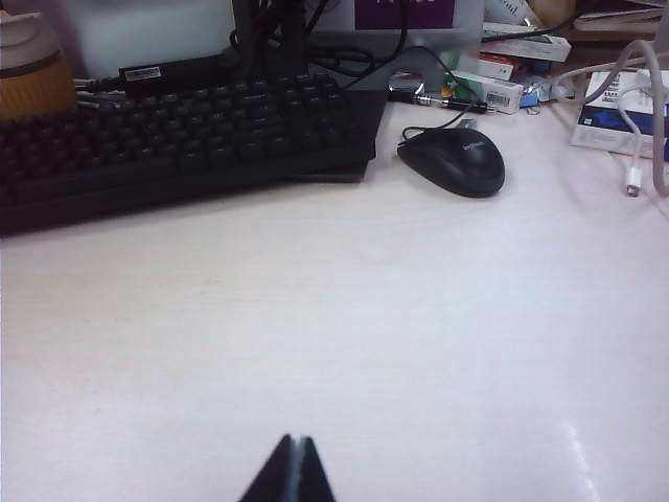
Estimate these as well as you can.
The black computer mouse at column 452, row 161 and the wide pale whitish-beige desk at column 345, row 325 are 180 mm apart.
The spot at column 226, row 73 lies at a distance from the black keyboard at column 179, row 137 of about 172 mm.
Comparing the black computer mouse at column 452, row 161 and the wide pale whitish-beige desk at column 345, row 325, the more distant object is the black computer mouse.
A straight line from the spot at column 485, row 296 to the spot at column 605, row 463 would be 114 mm long.
